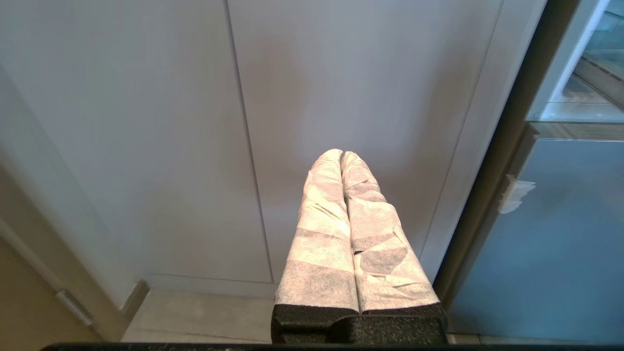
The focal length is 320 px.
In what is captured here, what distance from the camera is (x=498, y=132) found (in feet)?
2.317

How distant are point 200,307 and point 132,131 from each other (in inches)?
29.03

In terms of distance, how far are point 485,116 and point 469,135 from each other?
0.051 meters

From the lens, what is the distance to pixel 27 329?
0.743 m

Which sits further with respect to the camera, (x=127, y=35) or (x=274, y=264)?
(x=274, y=264)

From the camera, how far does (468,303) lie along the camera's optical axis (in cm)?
94.6

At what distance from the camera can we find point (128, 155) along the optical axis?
2.574 feet

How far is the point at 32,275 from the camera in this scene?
0.750 m

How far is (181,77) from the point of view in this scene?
64.4 cm

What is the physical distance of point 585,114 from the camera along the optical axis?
24.11 inches

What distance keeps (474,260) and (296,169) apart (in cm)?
51.3

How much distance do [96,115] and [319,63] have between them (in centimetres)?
51.6

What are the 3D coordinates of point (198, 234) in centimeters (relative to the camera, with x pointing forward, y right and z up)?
(98.0, -35.2, -17.3)

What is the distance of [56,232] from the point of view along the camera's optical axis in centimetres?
79.2

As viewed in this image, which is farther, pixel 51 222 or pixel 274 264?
pixel 274 264

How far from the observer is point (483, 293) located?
0.905m

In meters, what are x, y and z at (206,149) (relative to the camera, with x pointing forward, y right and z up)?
(0.762, -0.255, 0.069)

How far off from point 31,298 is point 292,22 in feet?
2.833

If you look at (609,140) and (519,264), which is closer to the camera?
(609,140)

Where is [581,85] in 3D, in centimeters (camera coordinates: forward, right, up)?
(58.9, 49.8, 17.2)

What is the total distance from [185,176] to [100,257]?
426 millimetres
